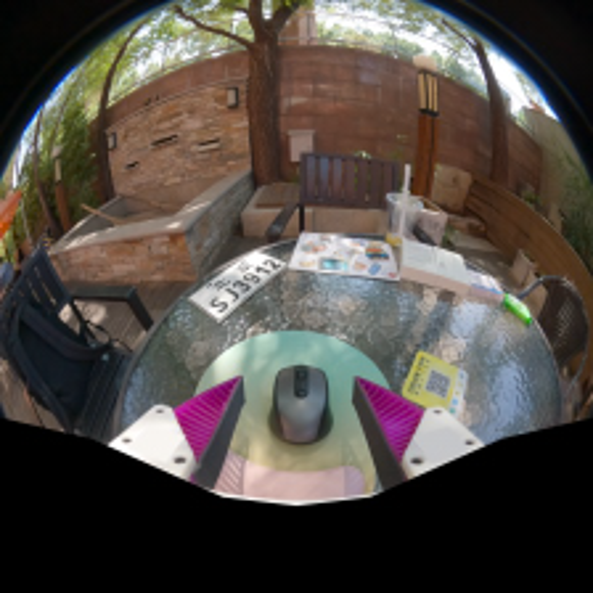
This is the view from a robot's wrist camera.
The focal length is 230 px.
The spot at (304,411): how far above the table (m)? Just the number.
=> 0.042
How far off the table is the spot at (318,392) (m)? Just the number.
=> 0.039
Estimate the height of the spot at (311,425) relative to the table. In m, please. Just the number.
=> 0.037
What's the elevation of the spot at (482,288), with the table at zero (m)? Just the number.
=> 0.018
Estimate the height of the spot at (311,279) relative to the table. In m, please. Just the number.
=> 0.000
